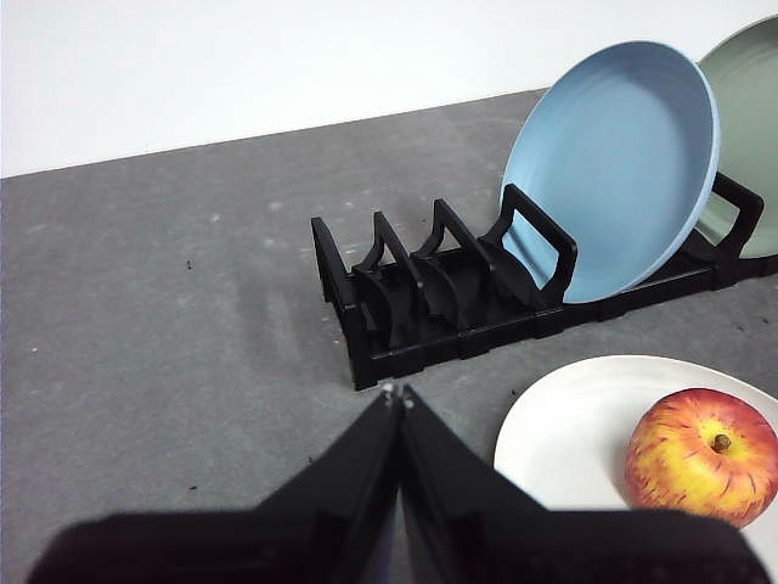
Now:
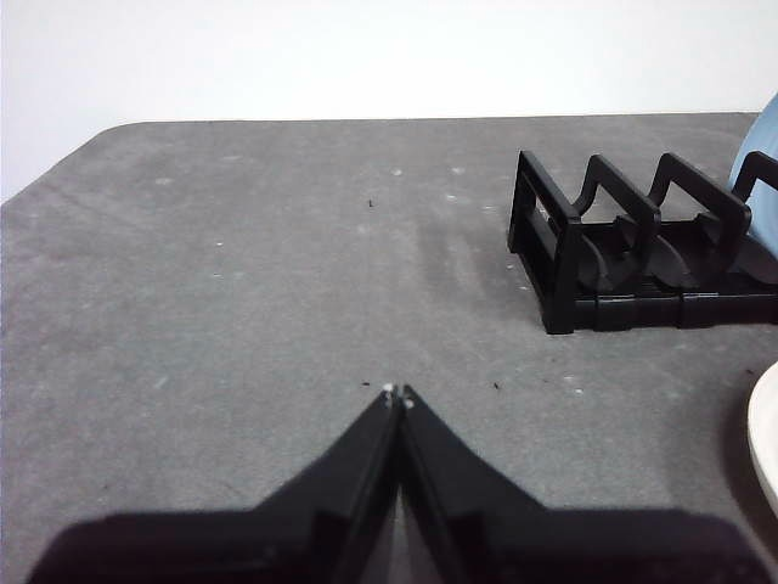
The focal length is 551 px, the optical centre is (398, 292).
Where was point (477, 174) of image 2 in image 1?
[293, 208]
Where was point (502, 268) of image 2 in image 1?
[317, 322]
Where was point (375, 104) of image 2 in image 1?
[185, 131]
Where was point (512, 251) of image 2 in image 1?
[326, 300]
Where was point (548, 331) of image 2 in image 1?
[356, 387]
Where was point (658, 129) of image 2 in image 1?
[459, 123]
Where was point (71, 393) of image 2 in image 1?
out of view
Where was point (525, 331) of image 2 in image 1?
[337, 392]
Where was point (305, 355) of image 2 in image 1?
[133, 469]
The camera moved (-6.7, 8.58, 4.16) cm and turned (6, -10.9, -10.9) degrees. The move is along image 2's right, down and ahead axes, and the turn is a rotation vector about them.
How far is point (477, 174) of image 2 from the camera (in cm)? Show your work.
In image 1: (293, 208)
Lens distortion: small
Without the rotation = (293, 208) rotated by (-6, 10.9, 10.9) degrees = (411, 259)
Disparity in y = 259 − 174 = 85 px
Pixels from centre = 259 − 292 = -33 px
Depth = (focal length × move down − pixels from centre × move ahead) / disparity = (551 × 8.58 − (-33) × 4.16) / 85 = (4727.58 − (-137.28)) / 85 = 4864.86 / 85 = 57.2 cm
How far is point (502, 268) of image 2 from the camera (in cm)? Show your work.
In image 1: (317, 322)
Lens distortion: small
Without the rotation = (317, 322) rotated by (-6, 10.9, 10.9) degrees = (412, 374)
Disparity in y = 374 − 268 = 106 px
Pixels from centre = 374 − 292 = 82 px
Depth = (focal length × move down − pixels from centre × move ahead) / disparity = (551 × 8.58 − 82 × 4.16) / 106 = (4727.58 − 341.12) / 106 = 4386.46 / 106 = 41.4 cm
